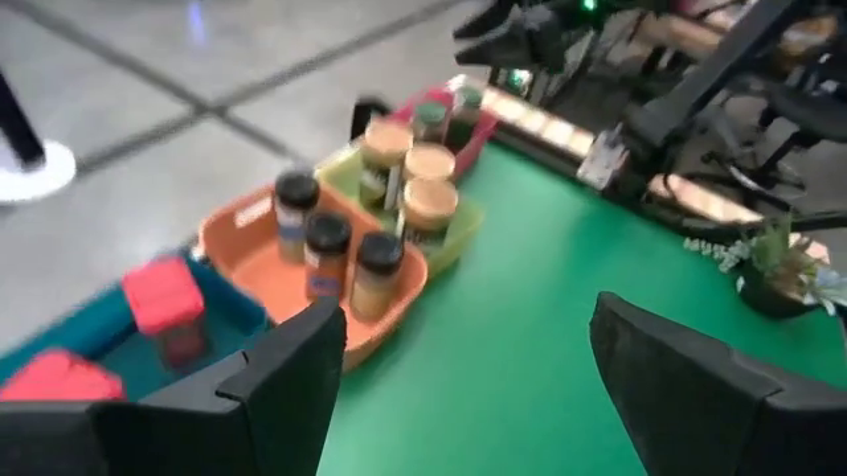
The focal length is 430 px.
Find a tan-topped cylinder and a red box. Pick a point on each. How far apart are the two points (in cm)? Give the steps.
Tan-topped cylinder: at (387, 139), depth ≈ 51.9 cm
Red box: at (160, 286), depth ≈ 35.6 cm
Difference across the image ≈ 23.7 cm
Depth difference = 51.9 − 35.6 = 16.3 cm
Straight-line distance = √(difference across the image² + depth difference²) = √(23.7² + 16.3²) = 28.8 cm
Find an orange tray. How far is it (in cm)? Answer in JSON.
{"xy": [240, 230], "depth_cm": 46.0}
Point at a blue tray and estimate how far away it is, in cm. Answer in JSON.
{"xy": [95, 332], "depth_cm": 36.7}
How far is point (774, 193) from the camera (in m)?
2.331
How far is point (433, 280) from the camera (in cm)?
53.0
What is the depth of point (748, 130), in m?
2.740
